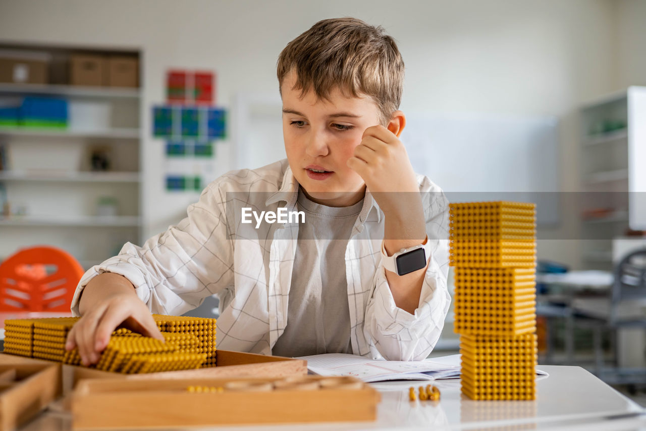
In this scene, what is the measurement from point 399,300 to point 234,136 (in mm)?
4076

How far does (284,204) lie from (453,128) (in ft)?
13.8

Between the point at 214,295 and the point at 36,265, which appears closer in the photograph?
the point at 214,295

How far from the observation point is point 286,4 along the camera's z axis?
5.02 metres

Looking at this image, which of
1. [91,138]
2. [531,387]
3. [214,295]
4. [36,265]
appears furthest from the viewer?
[91,138]

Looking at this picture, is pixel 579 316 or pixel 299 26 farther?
pixel 299 26

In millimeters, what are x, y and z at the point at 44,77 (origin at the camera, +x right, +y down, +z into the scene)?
(-2220, -1101, 4527)

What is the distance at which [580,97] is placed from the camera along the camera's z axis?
555cm

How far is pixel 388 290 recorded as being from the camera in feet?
3.10

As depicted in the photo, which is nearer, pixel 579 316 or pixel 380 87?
pixel 380 87

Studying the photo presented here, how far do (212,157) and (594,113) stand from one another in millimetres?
3634

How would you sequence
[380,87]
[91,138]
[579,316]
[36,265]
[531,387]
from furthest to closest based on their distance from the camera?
[91,138], [579,316], [36,265], [380,87], [531,387]

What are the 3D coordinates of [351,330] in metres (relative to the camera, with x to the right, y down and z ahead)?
(0.06, 0.24, 1.19)

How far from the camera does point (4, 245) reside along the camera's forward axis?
4602 mm

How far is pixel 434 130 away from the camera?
514 centimetres

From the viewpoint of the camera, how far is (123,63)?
184 inches

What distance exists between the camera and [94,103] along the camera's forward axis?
4727mm

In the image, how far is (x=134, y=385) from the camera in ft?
1.88

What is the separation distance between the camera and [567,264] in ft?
18.0

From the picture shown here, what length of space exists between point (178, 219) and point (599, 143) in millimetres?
4011

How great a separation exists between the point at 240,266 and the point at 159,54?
160 inches

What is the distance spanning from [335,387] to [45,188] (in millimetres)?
4704

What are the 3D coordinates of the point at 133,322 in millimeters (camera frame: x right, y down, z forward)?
(-251, 141, 754)
